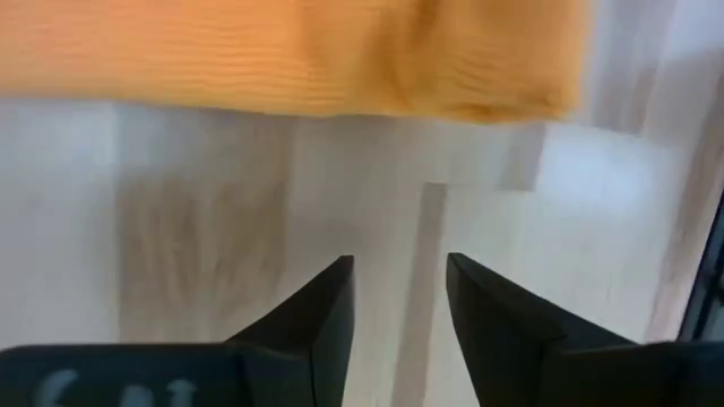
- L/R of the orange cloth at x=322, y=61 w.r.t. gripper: left
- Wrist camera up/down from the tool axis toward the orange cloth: up
